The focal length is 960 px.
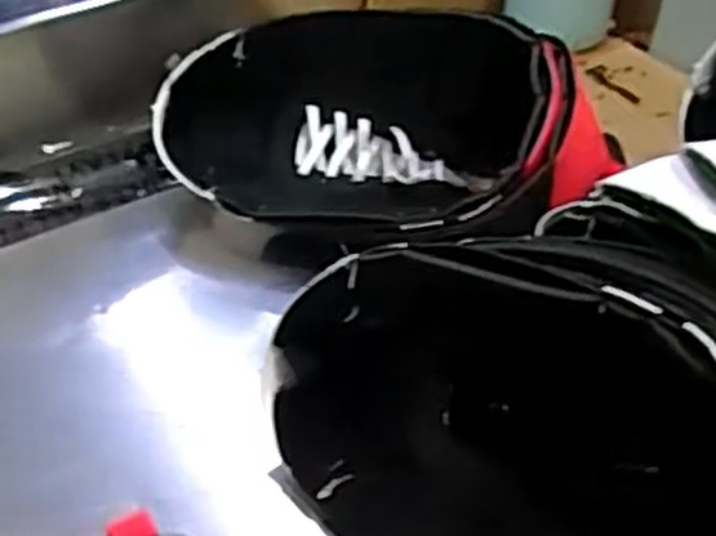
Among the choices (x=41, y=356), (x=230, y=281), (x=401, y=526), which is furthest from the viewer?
(x=230, y=281)

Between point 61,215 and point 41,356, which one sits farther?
point 61,215

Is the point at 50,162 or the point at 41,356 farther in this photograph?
the point at 50,162

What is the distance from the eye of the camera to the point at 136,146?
2.187 feet

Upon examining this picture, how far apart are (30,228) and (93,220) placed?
1.59 inches

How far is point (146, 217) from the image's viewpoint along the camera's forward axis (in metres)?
0.633

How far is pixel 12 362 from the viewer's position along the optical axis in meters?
0.518

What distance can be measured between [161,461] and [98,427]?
0.039 meters

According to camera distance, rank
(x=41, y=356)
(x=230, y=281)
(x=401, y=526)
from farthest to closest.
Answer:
(x=230, y=281)
(x=41, y=356)
(x=401, y=526)

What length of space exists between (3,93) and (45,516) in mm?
309

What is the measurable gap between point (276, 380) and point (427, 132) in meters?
0.246

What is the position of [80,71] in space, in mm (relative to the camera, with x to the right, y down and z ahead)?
(-215, -151, 748)

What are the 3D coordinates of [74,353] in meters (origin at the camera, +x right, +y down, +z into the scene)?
(-0.159, 0.048, 0.528)

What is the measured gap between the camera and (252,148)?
0.627 metres

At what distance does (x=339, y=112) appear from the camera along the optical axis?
0.635 metres

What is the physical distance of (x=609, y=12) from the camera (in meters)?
0.797

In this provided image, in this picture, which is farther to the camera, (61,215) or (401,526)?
(61,215)

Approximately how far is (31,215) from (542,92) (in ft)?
1.061

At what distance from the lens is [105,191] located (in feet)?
2.106

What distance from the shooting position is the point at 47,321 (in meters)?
0.546

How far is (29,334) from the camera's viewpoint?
1.763ft

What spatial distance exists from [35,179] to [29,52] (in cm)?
8.1

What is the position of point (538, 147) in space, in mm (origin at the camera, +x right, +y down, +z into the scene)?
(97, -64, 543)
